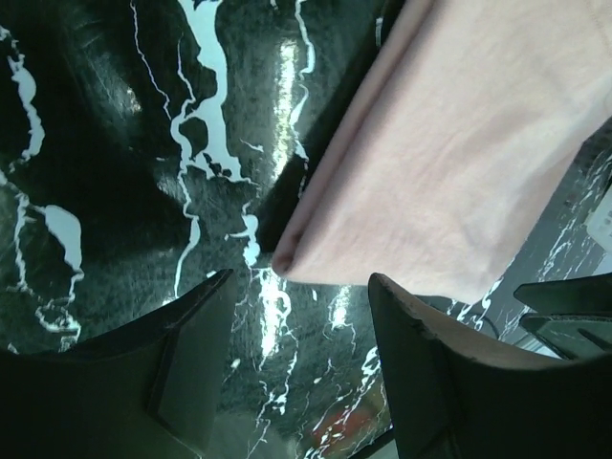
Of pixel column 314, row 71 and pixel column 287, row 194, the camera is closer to pixel column 314, row 71.
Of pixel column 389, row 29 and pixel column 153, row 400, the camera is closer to pixel column 153, row 400.
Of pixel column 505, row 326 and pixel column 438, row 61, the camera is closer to pixel column 438, row 61.
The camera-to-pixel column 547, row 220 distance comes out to 15.0in.
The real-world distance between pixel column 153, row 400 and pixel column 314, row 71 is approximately 4.9in.
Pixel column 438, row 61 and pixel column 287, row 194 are 3.4in apart.
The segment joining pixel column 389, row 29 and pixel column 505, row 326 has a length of 18.8in.
